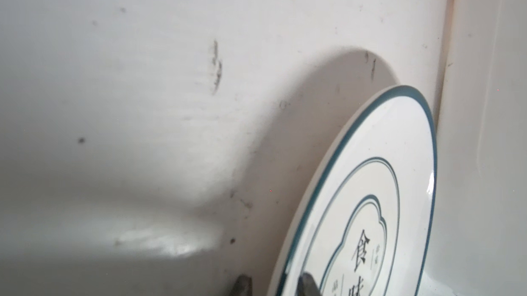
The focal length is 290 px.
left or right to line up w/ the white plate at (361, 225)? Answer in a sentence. The side of the gripper that the white plate at (361, 225) is on is the right.
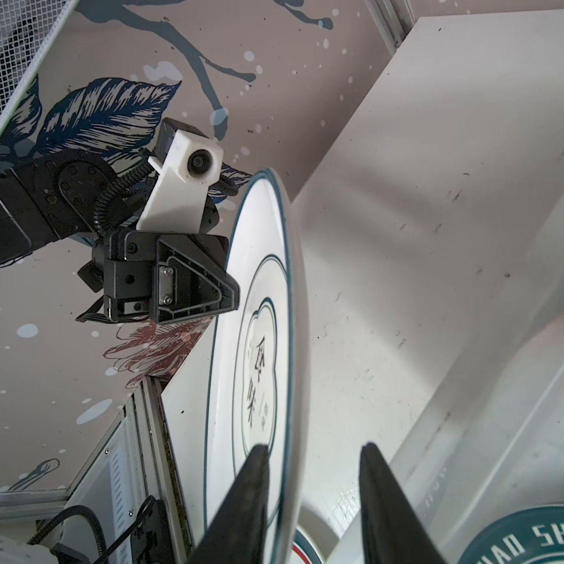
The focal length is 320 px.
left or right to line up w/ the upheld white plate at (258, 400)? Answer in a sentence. The side of the gripper that the upheld white plate at (258, 400) is on is the left.
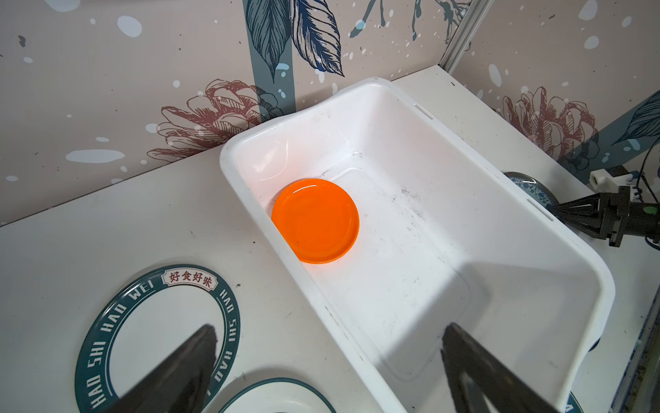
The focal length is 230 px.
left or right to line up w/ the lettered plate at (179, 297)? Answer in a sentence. The side of the gripper that the lettered plate at (179, 297) is on is the left.
